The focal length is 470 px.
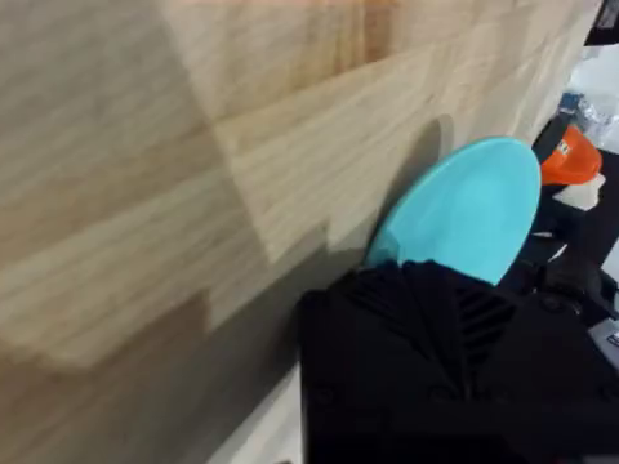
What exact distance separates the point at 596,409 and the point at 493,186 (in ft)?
0.38

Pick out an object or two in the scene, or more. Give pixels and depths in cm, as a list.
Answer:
- plate [468, 205]: 20.9 cm

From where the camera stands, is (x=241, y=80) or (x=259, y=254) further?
(x=259, y=254)

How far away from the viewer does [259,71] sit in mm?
90

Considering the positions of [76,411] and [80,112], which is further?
[76,411]

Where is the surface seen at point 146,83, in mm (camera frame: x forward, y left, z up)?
(68, 24, 22)

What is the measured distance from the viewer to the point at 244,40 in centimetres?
8.2

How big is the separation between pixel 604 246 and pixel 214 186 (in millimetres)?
2494

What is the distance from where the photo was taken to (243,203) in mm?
102

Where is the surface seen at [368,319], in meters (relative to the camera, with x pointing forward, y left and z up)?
(0.154, -0.019, -0.028)

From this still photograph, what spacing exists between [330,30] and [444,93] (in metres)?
0.11

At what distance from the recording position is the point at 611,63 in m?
2.20

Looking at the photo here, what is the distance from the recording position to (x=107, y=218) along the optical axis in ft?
0.23

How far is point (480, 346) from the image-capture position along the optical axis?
148mm

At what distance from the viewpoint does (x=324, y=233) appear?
15.0cm

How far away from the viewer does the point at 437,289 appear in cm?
17.3

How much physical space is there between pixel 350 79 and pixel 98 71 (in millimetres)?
76

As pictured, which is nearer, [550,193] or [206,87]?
[206,87]
